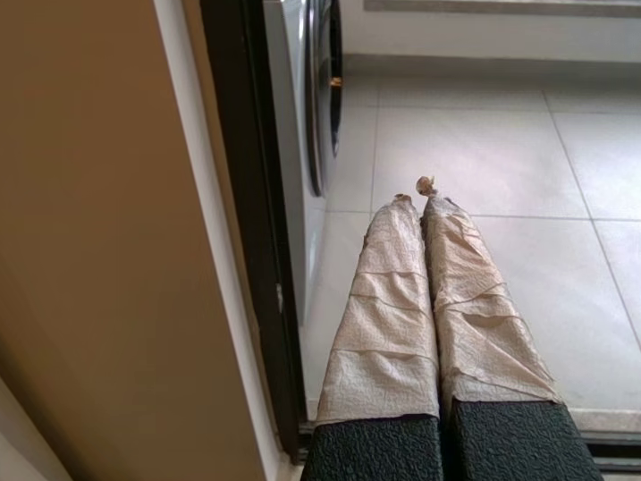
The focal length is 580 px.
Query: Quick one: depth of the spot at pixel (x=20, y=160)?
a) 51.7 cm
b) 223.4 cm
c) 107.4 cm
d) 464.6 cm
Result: a) 51.7 cm
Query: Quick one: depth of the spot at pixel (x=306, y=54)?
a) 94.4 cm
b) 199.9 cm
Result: a) 94.4 cm
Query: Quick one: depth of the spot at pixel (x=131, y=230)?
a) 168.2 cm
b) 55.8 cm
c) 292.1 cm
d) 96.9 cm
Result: b) 55.8 cm
